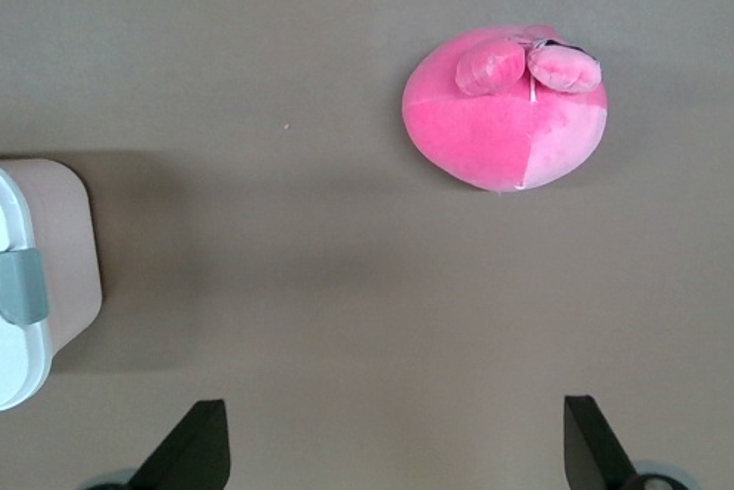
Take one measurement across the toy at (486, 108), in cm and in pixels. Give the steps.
Physical span ≈ 17.8 cm
Edge pixels: (403, 108), (606, 108)
Span in the image = 606 - 403 = 203 px
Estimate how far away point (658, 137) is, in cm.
60.2
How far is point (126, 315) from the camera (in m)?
0.65
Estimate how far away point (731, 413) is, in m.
0.66
